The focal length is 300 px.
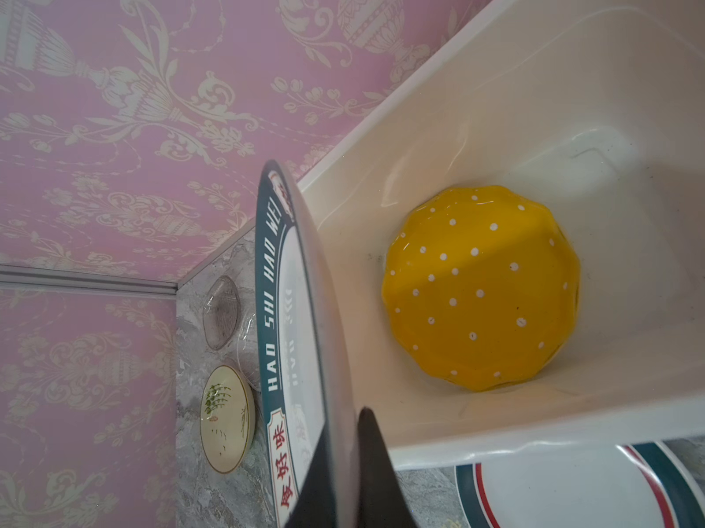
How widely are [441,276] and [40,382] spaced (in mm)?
883

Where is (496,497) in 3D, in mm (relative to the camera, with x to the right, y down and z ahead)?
(143, 216, 301)

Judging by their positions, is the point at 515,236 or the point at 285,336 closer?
the point at 285,336

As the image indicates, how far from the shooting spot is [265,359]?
0.634ft

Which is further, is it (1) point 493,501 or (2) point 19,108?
(2) point 19,108

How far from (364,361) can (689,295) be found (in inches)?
10.86

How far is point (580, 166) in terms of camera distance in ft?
0.968

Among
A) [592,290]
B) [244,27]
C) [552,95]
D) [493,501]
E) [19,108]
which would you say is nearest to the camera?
[552,95]

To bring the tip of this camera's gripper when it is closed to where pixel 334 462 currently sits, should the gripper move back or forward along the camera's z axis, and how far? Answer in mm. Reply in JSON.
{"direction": "back", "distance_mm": 24}

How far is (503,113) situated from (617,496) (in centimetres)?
31.3

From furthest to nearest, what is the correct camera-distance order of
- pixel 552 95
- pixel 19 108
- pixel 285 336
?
pixel 19 108 > pixel 552 95 > pixel 285 336

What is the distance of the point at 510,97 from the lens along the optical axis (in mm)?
246

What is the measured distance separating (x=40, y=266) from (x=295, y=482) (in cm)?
89.0

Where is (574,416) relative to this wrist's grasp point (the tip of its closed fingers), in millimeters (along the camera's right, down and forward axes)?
(103, 17, 43)

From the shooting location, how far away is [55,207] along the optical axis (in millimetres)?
534

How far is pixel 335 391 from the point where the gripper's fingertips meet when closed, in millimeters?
23

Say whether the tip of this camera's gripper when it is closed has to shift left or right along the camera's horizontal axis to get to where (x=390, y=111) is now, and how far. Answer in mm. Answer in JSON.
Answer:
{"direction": "right", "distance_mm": 32}

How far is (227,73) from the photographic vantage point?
1.265 ft

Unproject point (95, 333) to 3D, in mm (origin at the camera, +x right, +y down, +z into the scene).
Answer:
(-657, 166, 752)

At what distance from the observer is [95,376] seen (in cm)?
72.5

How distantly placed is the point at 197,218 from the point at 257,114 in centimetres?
30.3

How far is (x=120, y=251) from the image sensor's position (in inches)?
27.64

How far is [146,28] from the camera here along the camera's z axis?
32.3 centimetres

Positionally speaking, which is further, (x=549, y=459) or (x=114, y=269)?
(x=114, y=269)

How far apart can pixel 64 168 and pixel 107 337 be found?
479mm

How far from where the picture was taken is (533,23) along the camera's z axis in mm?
194

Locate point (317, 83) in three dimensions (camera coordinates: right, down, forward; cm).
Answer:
(-5.1, -24.7, 42.8)
